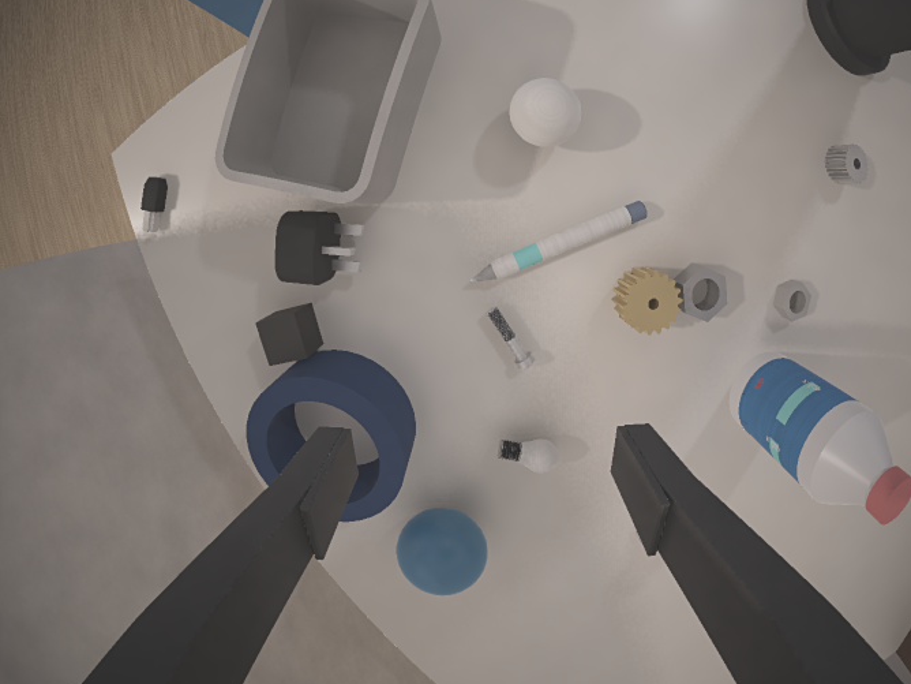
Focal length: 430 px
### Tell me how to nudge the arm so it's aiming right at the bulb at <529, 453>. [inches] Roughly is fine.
right 1 inch, down 4 inches

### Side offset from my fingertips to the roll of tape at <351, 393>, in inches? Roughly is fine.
left 3 inches

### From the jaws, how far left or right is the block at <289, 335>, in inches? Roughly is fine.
left 5 inches

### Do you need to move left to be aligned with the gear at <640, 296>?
no

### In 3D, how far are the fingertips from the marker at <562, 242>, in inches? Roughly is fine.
roughly 6 inches

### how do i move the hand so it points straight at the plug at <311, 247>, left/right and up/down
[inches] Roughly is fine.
left 4 inches, up 2 inches

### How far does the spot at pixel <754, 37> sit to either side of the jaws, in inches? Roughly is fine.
right 8 inches

